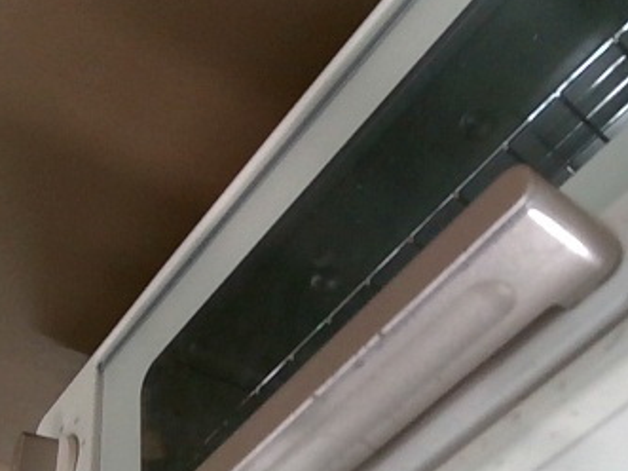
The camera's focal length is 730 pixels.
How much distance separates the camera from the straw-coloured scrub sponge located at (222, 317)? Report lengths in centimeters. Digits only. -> No straw-coloured scrub sponge visible
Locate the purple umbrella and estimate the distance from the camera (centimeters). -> Can't see any purple umbrella
At which pixel can you see the handle, and how far away, in centimeters? -> (376, 376), 14.8 centimeters
